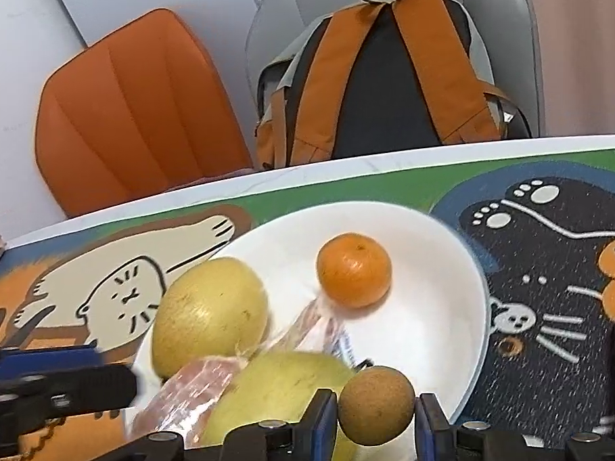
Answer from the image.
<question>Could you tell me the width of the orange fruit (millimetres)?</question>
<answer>42 mm</answer>
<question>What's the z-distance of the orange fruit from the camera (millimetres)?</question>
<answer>274 mm</answer>
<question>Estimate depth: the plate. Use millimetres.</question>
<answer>261 mm</answer>
